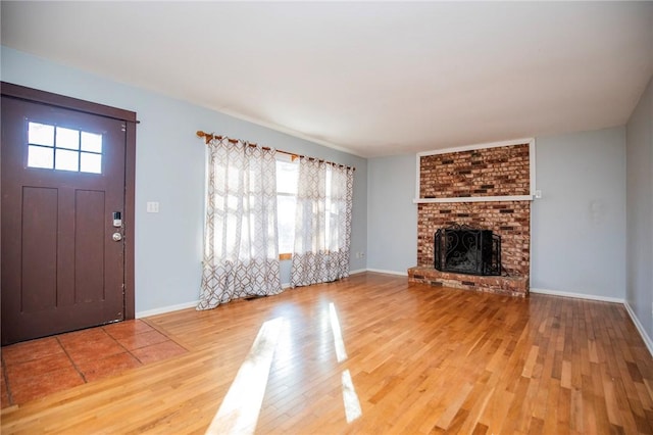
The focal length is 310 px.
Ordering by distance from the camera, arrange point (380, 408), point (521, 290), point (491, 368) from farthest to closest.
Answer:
point (521, 290), point (491, 368), point (380, 408)

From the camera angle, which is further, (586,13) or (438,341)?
(438,341)

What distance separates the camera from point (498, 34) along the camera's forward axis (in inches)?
91.1

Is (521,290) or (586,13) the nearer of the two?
(586,13)

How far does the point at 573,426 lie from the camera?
169 centimetres

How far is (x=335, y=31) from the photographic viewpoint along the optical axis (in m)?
2.30

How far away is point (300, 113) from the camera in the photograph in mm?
4133

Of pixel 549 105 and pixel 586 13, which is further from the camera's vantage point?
pixel 549 105

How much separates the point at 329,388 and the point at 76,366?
6.19ft

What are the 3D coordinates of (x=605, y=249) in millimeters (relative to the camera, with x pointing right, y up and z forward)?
(4026, -464, 4520)

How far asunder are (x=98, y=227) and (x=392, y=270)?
5107 millimetres

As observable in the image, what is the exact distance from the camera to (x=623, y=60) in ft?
8.76

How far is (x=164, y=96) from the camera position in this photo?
3.62m

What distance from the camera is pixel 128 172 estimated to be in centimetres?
332

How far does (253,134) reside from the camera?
4.51m

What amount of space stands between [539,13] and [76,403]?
380 centimetres

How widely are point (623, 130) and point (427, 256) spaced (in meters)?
3.43

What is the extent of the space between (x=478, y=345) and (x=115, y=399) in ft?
9.09

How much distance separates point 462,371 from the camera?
230cm

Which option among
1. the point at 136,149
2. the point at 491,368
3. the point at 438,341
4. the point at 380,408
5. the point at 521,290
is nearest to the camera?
the point at 380,408

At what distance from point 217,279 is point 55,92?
2475 millimetres

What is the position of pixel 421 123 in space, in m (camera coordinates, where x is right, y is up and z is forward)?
(1.35, 1.33, 4.43)

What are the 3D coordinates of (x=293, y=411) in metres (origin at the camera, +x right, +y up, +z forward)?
(-0.19, -1.12, 1.81)
